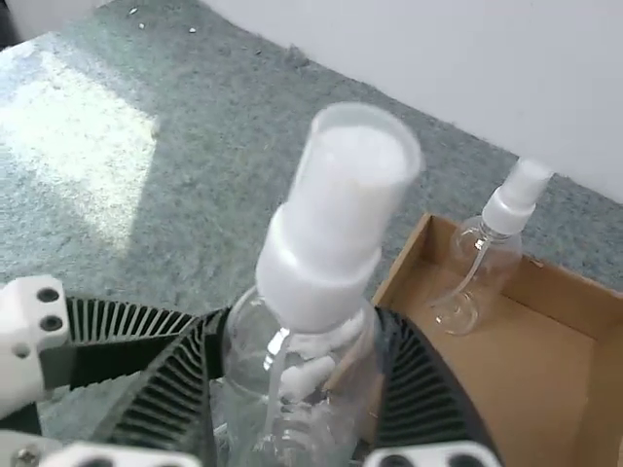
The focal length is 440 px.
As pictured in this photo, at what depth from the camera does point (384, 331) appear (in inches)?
4.55

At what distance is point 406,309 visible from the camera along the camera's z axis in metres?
0.325

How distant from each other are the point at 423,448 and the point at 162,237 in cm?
31.6

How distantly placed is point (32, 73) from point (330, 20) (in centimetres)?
33.5

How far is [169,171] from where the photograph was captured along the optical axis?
0.401m

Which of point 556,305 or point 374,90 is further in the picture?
point 374,90

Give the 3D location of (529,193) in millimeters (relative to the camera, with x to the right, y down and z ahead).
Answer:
(100, -20, 212)

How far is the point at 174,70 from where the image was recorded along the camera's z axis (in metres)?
0.498

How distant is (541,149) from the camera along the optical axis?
420mm

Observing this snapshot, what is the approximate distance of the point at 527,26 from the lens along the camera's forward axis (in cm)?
36.4

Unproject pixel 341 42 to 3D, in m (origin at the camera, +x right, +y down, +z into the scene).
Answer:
(0.022, -0.212, 0.485)

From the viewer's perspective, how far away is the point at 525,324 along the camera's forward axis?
321mm

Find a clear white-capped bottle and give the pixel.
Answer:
(326,234)

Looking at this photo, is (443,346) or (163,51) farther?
(163,51)

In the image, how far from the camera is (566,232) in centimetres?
37.7

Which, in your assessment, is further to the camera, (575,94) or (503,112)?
(503,112)

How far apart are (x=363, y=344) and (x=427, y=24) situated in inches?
15.28

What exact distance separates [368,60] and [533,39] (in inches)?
6.69
